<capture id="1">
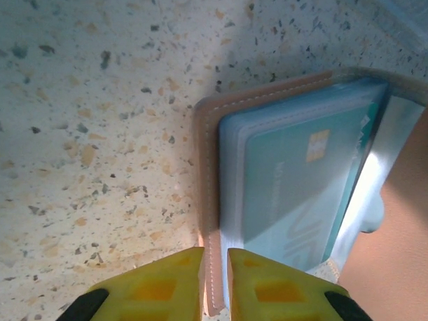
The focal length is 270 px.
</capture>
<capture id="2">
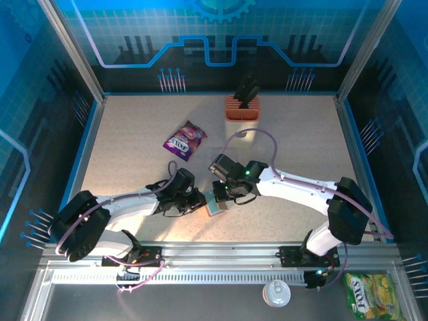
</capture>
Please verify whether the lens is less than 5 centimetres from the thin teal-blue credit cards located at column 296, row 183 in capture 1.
no

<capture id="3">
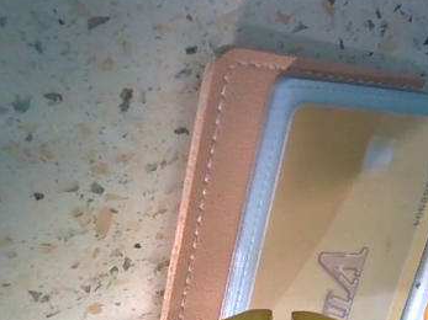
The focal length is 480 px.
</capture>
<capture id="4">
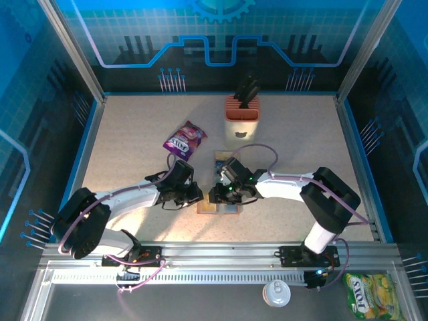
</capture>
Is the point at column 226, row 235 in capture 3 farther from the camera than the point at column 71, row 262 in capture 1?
yes

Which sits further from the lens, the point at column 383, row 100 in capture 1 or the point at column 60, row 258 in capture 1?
the point at column 383, row 100 in capture 1

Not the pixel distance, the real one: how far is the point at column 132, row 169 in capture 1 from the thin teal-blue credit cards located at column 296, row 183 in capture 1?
~5.5 centimetres

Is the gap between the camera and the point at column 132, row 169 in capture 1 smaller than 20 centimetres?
yes

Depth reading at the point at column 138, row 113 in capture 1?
~7.5 centimetres

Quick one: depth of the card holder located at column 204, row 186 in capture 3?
~9.7 centimetres

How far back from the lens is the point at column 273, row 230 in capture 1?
~10.1 centimetres

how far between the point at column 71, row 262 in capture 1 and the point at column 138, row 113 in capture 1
~4.8 centimetres

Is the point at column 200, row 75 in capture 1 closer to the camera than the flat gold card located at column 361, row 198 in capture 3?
yes

